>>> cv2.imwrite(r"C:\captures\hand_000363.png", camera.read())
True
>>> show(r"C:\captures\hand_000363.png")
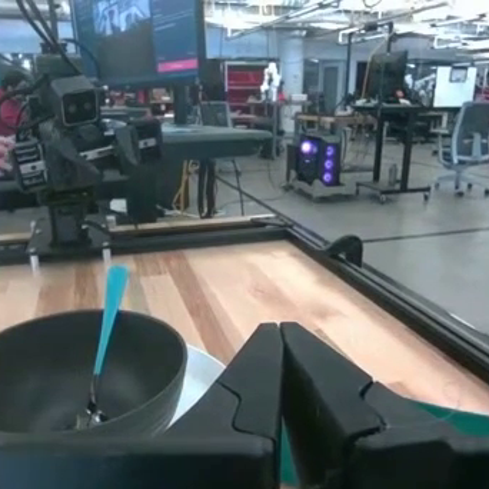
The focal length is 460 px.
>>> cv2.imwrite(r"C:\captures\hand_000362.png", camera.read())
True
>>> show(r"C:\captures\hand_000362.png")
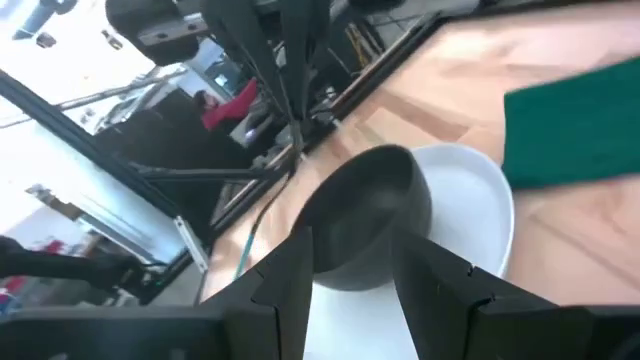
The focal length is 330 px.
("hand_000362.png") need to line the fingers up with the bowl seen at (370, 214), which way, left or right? Right, as far as I can tell.
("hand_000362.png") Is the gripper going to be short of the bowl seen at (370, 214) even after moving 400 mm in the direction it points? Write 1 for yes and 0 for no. 0
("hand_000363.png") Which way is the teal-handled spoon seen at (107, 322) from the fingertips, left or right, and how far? That's 108 mm left.
